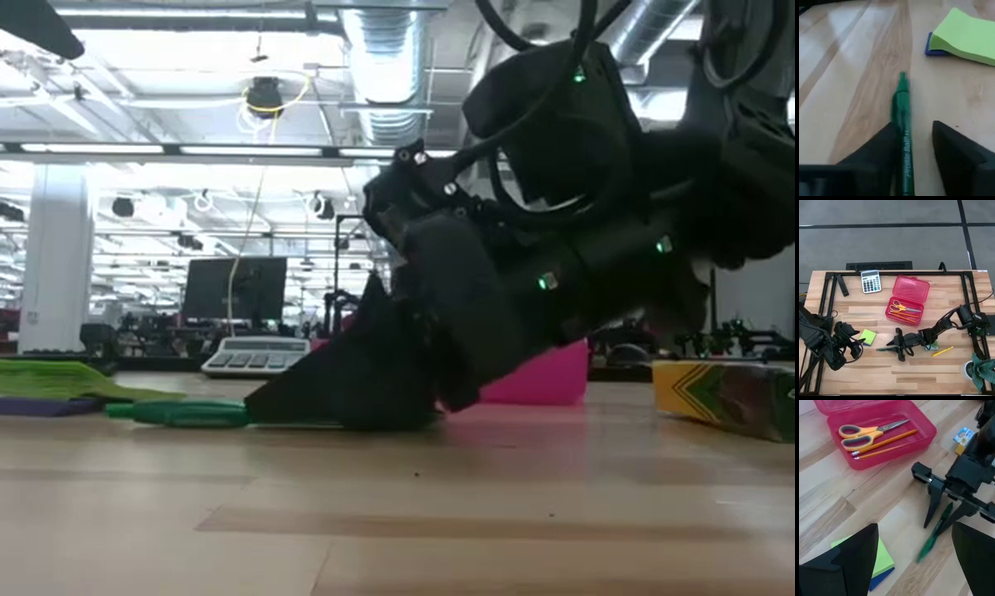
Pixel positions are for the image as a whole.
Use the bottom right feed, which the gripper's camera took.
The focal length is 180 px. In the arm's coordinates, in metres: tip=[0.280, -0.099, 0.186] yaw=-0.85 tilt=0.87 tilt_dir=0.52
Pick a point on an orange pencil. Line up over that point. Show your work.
Orange pencil: pixel (885, 442)
Going straight down, the gripper lands at: (876, 570)
Offset right in the image ~ 0.003 m
Offset up in the image ~ 0.273 m
Image right, in the arm's axes = (cos(yaw), sin(yaw)) = (cos(-0.85), sin(-0.85)) = (0.660, -0.751)
Image up, in the arm's axes = (-sin(yaw), cos(yaw)) = (0.751, 0.660)
Move = offset right * image right + offset up * image up = 0.003 * (0.660, -0.751) + 0.273 * (0.751, 0.660) = (0.207, 0.178) m
Goal = tip + move = (0.280, -0.099) + (0.207, 0.178) = (0.487, 0.079) m
Distance to move = sqrt(0.207**2 + 0.178**2) = 0.273 m
Already lined up (within 0.02 m)? 0.273 >= 0.02, so no
